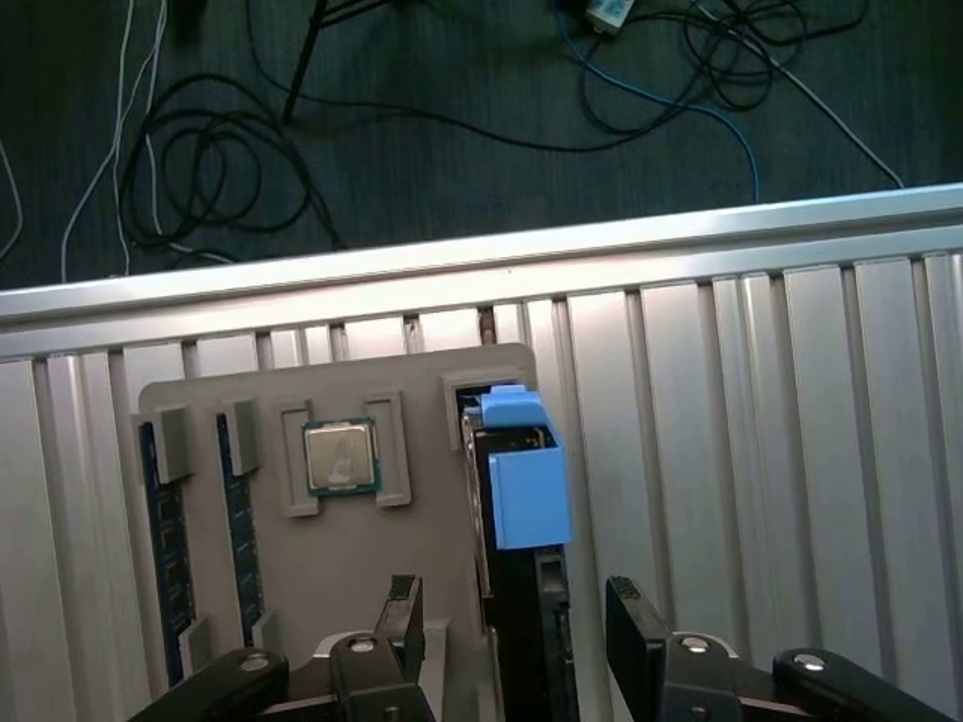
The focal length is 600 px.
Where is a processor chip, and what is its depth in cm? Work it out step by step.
Location: (342, 455)
Edges: (338, 421), (344, 493)
Size in pixels = √((344 − 338)² + (493 − 421)²) = 72 px
Real size ≈ 3.7 cm
Distance = focal length × real size / size in pixels = 600 × 3.7 / 72 = 30.8 cm
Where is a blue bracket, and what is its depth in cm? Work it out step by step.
Location: (530, 480)
Edges: (489, 470), (565, 461)
Size in pixels = √((565 − 489)² + (470 − 461)²) = 77 px
Real size ≈ 2.1 cm
Distance = focal length × real size / size in pixels = 600 × 2.1 / 77 = 16.4 cm
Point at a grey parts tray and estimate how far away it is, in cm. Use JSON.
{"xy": [328, 557], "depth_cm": 31.2}
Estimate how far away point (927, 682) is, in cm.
32.6
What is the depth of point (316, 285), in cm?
31.9
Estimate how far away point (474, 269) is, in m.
0.322
